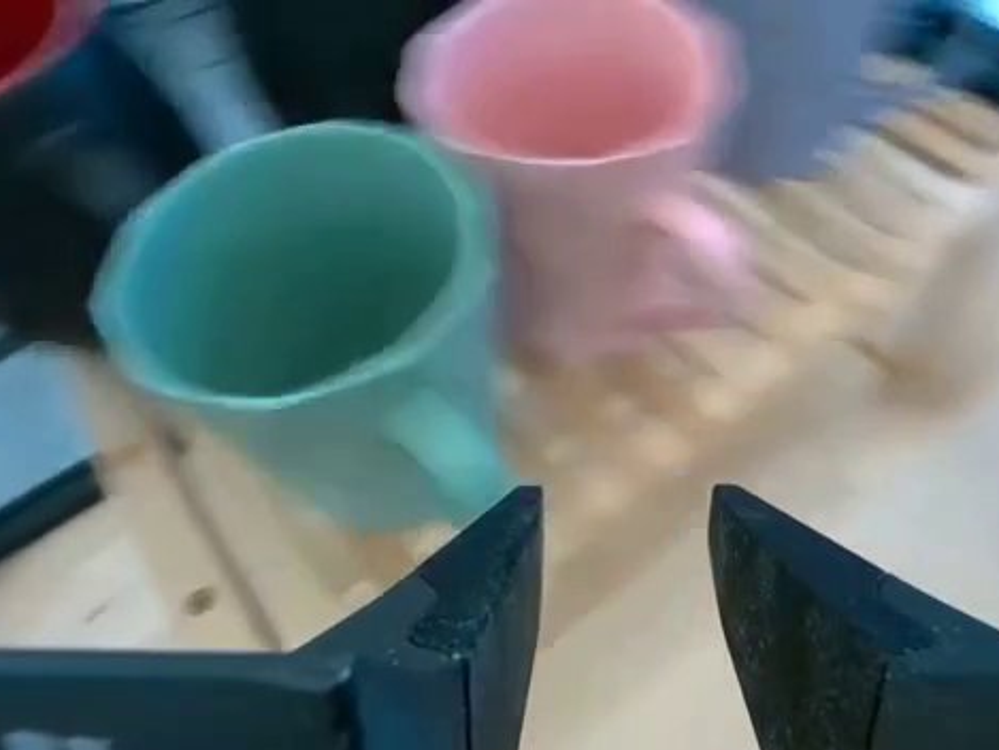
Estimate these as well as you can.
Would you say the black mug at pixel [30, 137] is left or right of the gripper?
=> left
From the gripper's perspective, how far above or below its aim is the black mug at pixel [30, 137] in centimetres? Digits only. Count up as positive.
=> 5.7
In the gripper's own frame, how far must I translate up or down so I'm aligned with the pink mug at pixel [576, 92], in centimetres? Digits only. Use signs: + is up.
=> 6.9
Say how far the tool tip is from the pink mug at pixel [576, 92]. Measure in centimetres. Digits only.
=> 14.1
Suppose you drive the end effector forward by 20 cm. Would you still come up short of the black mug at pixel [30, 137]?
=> no
